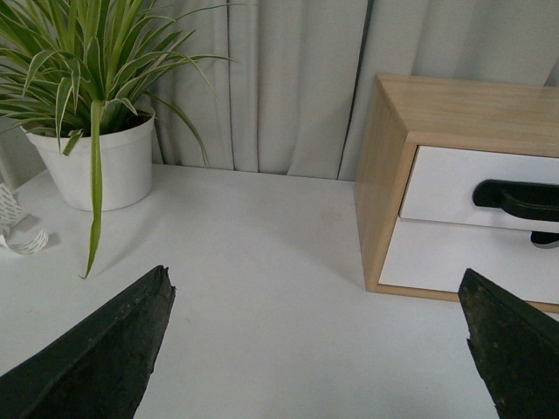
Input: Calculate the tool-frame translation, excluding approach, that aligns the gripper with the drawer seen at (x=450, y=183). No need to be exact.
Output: right: 16 cm, down: 7 cm
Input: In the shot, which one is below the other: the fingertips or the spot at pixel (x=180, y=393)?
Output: the spot at pixel (x=180, y=393)
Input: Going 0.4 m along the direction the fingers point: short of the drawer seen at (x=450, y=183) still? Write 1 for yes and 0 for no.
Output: 0
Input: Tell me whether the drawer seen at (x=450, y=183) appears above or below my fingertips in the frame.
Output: above
